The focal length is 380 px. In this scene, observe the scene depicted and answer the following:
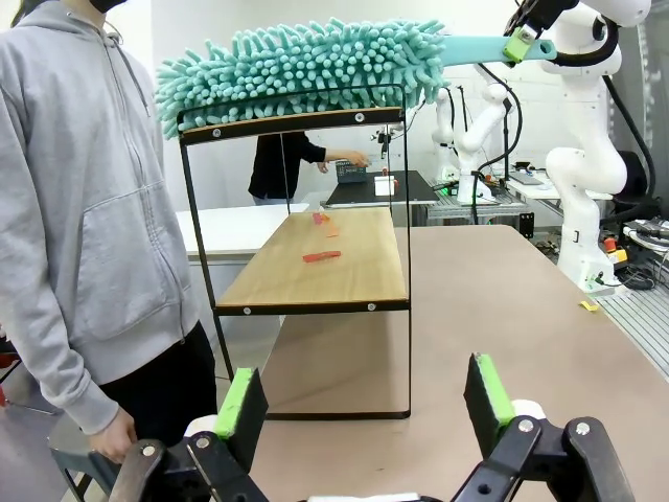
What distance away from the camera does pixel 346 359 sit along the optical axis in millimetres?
541

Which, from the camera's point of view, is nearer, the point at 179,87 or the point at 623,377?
the point at 179,87

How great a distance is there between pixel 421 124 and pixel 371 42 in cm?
319.6

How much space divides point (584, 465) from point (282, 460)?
36.0 cm

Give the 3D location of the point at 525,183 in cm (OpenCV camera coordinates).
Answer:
(124.1, -47.7, 223.1)

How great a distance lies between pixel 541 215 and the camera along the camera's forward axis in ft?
11.42

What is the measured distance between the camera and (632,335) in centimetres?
69.1

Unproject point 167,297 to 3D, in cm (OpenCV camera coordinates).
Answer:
(-24.2, 5.9, 51.3)

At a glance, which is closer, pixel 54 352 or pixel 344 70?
pixel 344 70

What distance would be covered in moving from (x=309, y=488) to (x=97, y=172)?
0.43m

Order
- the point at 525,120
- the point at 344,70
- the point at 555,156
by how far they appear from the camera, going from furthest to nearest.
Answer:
1. the point at 525,120
2. the point at 555,156
3. the point at 344,70

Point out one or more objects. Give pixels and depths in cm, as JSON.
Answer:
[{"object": "person", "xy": [85, 209], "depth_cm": 38.5}]

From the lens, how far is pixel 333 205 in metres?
1.97

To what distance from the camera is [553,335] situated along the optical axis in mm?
533

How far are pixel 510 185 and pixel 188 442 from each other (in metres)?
2.49

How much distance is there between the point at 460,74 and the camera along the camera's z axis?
3099 mm

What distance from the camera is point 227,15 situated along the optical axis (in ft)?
9.12

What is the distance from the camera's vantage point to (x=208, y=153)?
8.167ft
